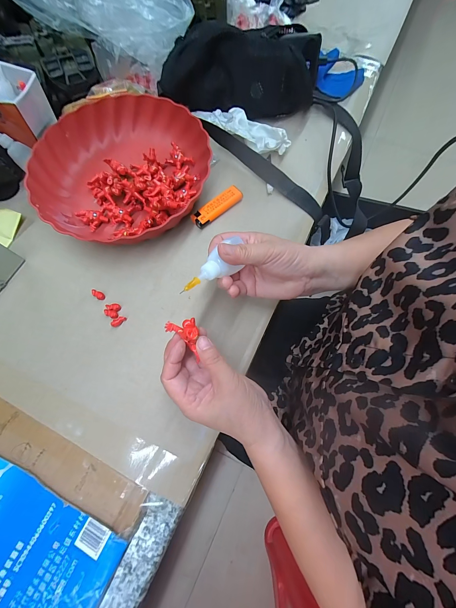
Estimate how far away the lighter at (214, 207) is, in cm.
35.2
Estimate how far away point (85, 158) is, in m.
0.33
